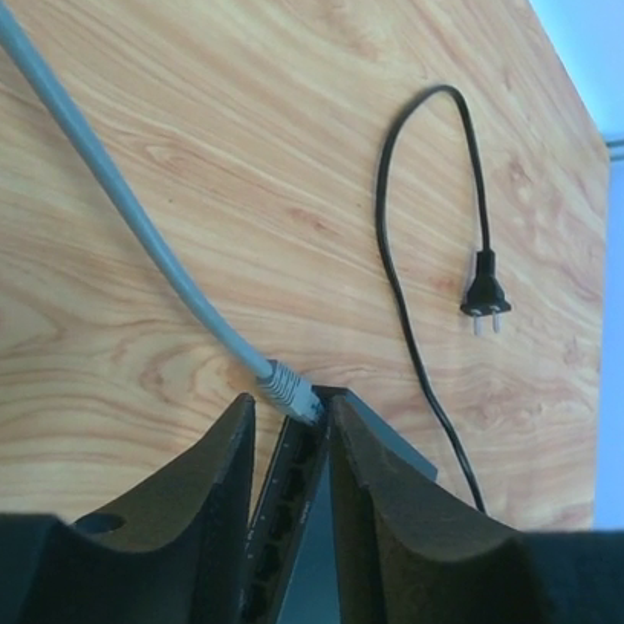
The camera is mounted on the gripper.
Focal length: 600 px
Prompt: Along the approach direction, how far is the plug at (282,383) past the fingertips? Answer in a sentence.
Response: The forward distance from the fingertips along the approach axis to the plug at (282,383) is 4.5 cm.

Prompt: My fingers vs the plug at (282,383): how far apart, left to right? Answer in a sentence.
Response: Measured sideways from the fingers, the position of the plug at (282,383) is 0.4 cm to the left.

